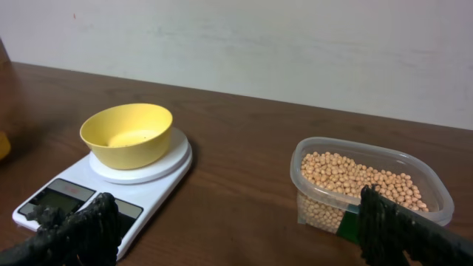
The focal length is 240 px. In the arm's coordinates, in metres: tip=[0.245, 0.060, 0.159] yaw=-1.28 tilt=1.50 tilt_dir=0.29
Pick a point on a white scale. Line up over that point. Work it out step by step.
White scale: pixel (140, 187)
Where the gripper would land: below the image
Error right in the image ≈ -0.119 m
Error up in the image ≈ 0.168 m
Image right, in the arm's axes = (cos(yaw), sin(yaw)) = (cos(-1.28), sin(-1.28)) = (0.287, -0.958)
Image up, in the arm's axes = (-sin(yaw), cos(yaw)) = (0.958, 0.287)
Move = error right · image right + error up · image up = -0.119 · (0.287, -0.958) + 0.168 · (0.958, 0.287) = (0.127, 0.162) m
New position = tip + move = (0.245, 0.060) + (0.127, 0.162) = (0.372, 0.222) m
Distance to move = √(0.127² + 0.162²) = 0.206 m
Lined up already (within 0.02 m)? 0.206 ≥ 0.02, so no
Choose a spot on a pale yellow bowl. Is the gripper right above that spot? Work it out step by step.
Pale yellow bowl: pixel (126, 133)
Where the gripper would land: below the image
Error right in the image ≈ -0.167 m
Error up in the image ≈ 0.254 m
Image right, in the arm's axes = (cos(yaw), sin(yaw)) = (cos(-1.28), sin(-1.28)) = (0.287, -0.958)
Image up, in the arm's axes = (-sin(yaw), cos(yaw)) = (0.958, 0.287)
Move = error right · image right + error up · image up = -0.167 · (0.287, -0.958) + 0.254 · (0.958, 0.287) = (0.195, 0.233) m
New position = tip + move = (0.245, 0.060) + (0.195, 0.233) = (0.440, 0.293) m
Distance to move = √(0.195² + 0.233²) = 0.304 m
Lined up (within 0.02 m)? 0.304 ≥ 0.02, so no
